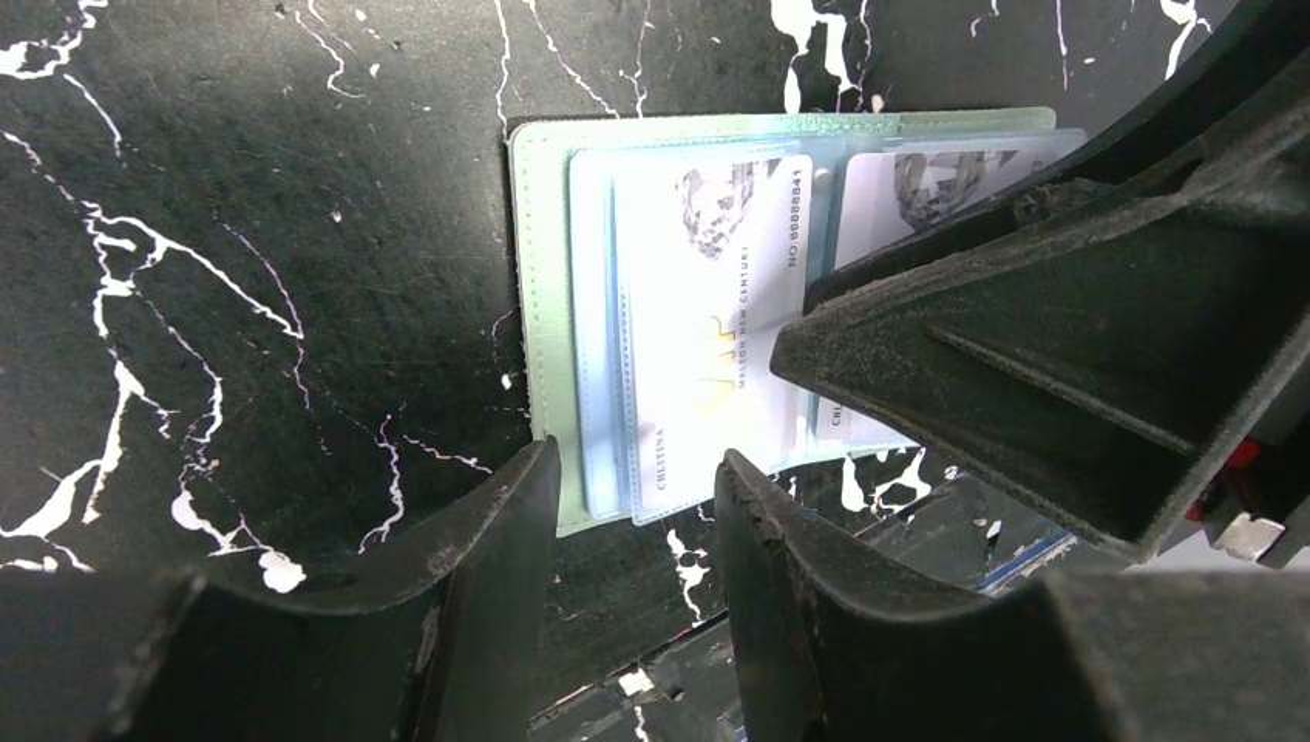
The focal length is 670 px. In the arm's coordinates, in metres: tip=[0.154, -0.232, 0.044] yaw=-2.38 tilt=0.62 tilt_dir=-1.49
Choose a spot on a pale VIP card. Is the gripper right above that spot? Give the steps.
Pale VIP card: pixel (711, 231)
Spot straight below the gripper: (594, 414)
Offset right in the image ≈ 0.029 m
Offset up in the image ≈ 0.044 m
Image right, in the arm's axes = (cos(yaw), sin(yaw)) = (cos(-2.38), sin(-2.38)) = (-0.724, -0.690)
Image up, in the arm's axes = (-sin(yaw), cos(yaw)) = (0.690, -0.724)
Move = offset right * image right + offset up * image up = 0.029 * (-0.724, -0.690) + 0.044 * (0.690, -0.724) = (0.009, -0.052) m
Goal = tip + move = (0.154, -0.232) + (0.009, -0.052) = (0.163, -0.284) m
Length of the move = sqrt(0.009^2 + (-0.052)^2) = 0.053 m
Lined up (within 0.02 m)? 0.053 >= 0.02, so no
